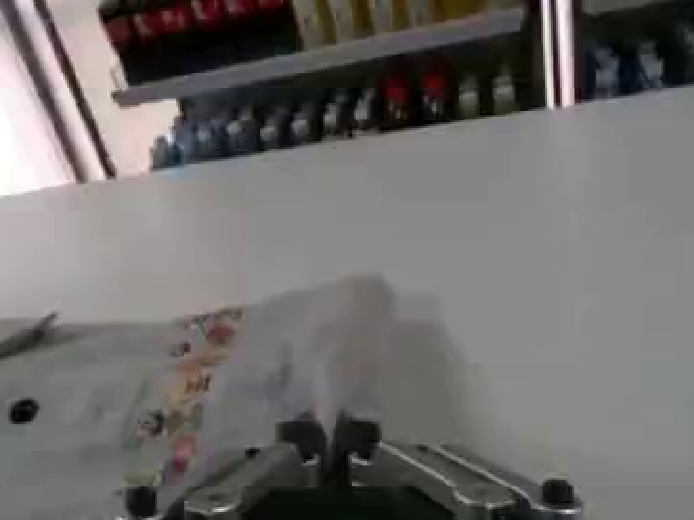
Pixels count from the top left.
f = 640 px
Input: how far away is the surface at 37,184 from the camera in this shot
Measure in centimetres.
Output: Approximately 242.1 cm
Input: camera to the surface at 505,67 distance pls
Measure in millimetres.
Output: Approximately 1385 mm
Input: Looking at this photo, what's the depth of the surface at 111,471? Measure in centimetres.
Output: Approximately 26.1 cm
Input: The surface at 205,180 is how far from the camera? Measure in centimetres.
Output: Approximately 58.1 cm
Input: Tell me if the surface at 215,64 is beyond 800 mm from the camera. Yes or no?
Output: Yes
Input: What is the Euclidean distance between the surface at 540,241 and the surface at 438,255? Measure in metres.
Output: Approximately 0.057 m
